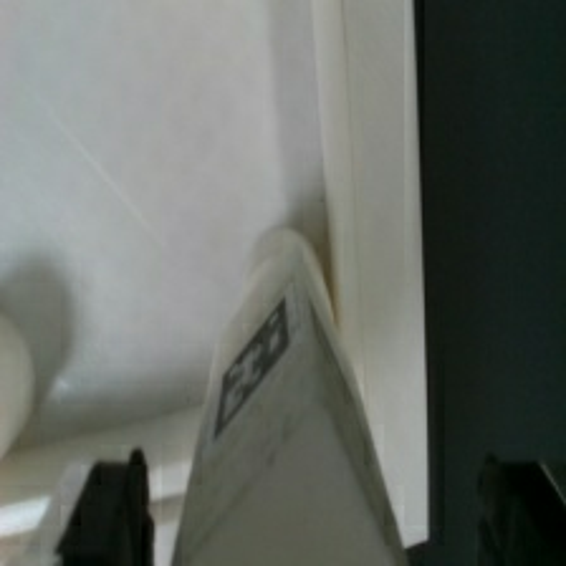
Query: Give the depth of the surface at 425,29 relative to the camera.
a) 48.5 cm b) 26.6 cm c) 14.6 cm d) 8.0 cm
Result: c
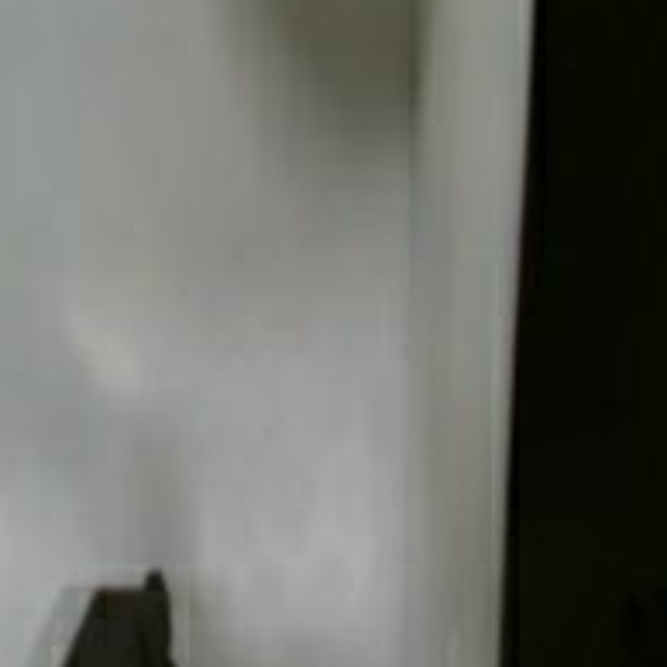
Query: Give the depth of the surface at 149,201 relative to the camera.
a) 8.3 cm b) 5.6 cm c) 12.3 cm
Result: a
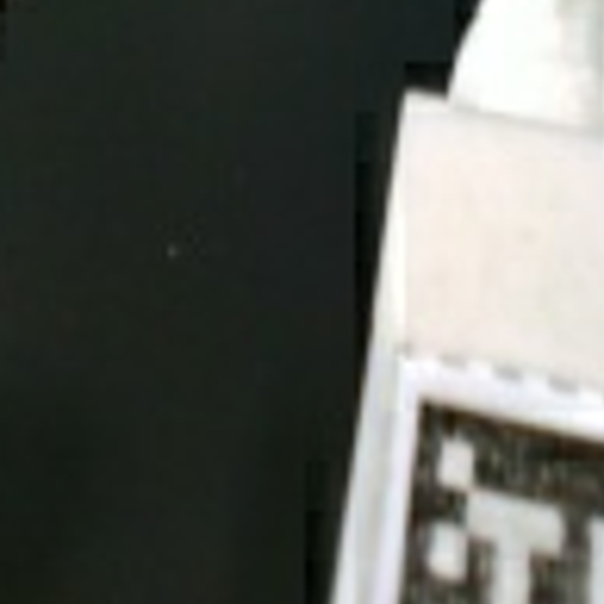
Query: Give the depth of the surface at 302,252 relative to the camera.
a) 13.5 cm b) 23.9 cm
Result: a
